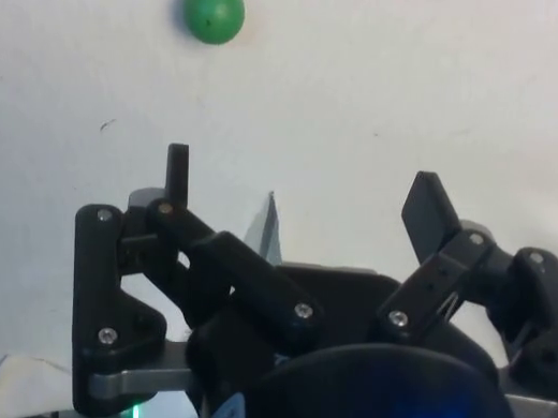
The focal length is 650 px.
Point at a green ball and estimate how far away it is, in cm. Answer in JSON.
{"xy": [214, 17], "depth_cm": 44.8}
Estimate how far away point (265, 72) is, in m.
0.516
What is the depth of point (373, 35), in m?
0.505
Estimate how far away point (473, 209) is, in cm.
61.6
